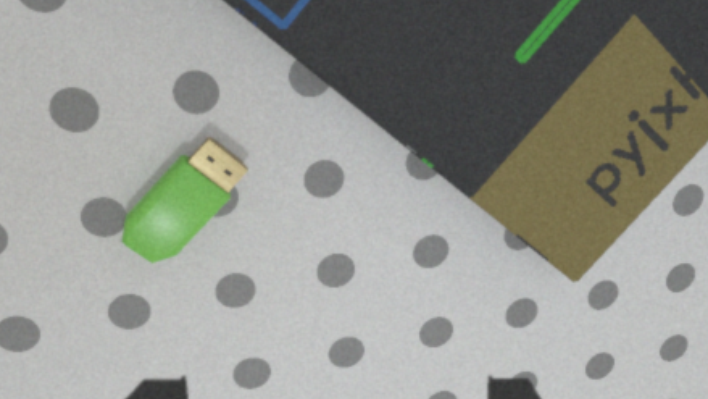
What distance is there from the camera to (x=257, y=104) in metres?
0.228

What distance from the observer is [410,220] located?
0.828ft

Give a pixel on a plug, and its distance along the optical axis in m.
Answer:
(183, 201), 0.226 m

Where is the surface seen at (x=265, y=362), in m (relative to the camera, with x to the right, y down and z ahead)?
(-0.029, 0.053, 0.262)

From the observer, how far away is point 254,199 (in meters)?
0.239

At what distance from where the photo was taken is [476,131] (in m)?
0.229

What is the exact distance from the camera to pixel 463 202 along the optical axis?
0.834ft

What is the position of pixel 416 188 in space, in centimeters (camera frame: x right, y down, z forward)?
(2.0, -0.4, 24.9)

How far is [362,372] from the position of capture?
0.271 metres

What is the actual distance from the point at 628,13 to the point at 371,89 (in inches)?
3.03

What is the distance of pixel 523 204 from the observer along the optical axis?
24.2 centimetres

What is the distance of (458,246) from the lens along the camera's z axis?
0.853 ft
